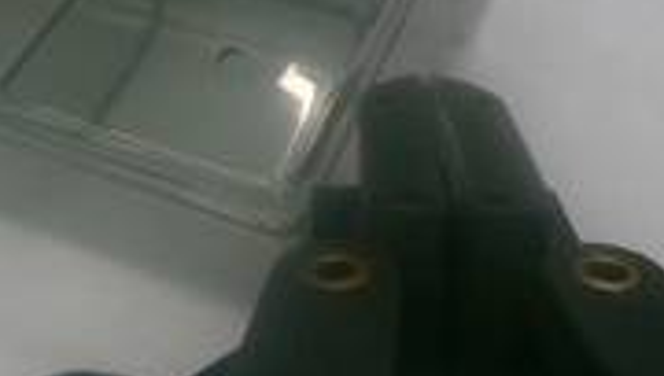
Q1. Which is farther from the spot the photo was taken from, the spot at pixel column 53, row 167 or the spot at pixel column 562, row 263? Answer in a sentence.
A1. Of the pair the spot at pixel column 53, row 167 and the spot at pixel column 562, row 263, the one farther out is the spot at pixel column 53, row 167.

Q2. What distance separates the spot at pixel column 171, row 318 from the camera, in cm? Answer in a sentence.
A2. The depth of the spot at pixel column 171, row 318 is 13.5 centimetres.

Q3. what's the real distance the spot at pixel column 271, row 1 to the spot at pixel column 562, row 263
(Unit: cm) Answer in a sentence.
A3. A string stretched from the spot at pixel column 271, row 1 to the spot at pixel column 562, row 263 would measure 11.2 centimetres.

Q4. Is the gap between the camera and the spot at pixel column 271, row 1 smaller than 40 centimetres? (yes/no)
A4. yes

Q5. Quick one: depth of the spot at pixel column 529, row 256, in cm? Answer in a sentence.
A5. Seen from the camera, the spot at pixel column 529, row 256 lies at a depth of 7.8 centimetres.

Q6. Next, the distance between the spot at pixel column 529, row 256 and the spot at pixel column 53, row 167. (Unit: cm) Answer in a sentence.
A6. Taking depth into account, the spot at pixel column 529, row 256 and the spot at pixel column 53, row 167 are 10.0 centimetres apart.

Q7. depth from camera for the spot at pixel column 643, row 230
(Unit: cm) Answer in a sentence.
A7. Seen from the camera, the spot at pixel column 643, row 230 lies at a depth of 13.5 centimetres.

